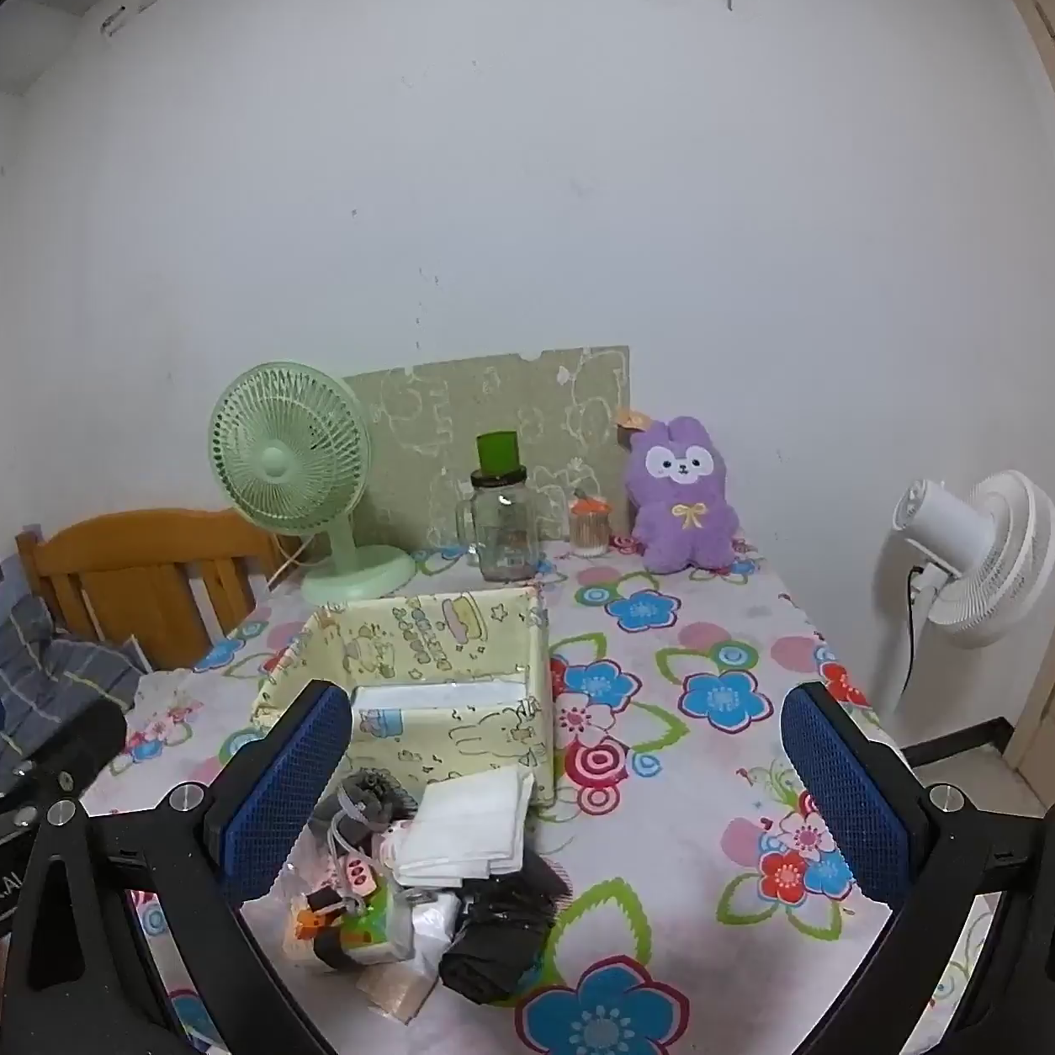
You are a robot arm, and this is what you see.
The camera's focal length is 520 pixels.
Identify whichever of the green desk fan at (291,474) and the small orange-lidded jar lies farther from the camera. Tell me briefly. The small orange-lidded jar is the farther one.
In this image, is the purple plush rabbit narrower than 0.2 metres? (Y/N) Y
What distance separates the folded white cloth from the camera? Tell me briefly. 0.238 metres from the camera.
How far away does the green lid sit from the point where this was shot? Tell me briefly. Close to 0.614 metres.
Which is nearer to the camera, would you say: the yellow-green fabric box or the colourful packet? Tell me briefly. Looks like the colourful packet.
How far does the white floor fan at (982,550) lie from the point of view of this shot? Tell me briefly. 0.576 metres.
